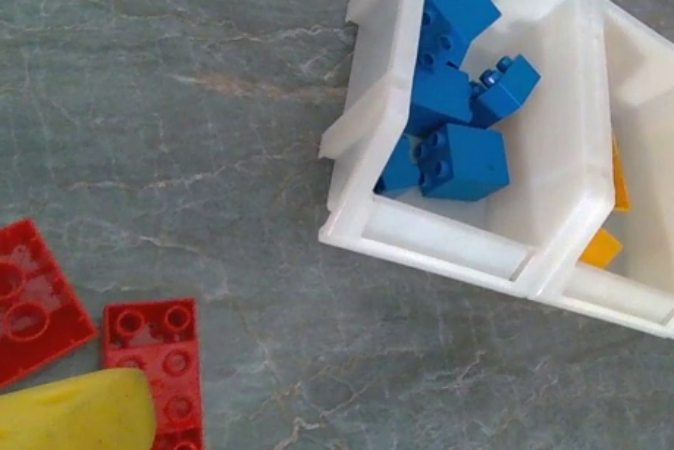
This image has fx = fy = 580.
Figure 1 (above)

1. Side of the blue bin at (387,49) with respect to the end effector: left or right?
left
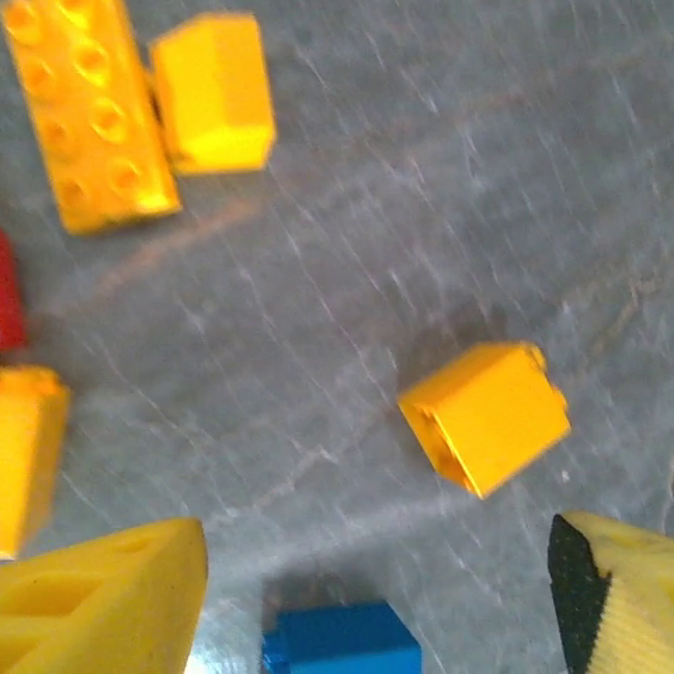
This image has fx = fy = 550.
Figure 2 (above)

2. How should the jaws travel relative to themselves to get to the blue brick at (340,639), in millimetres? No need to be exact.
left: 10, down: 80 and forward: 39
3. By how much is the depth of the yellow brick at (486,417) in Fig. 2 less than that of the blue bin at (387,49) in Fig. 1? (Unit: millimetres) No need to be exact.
96
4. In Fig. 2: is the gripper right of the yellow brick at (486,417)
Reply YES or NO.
NO
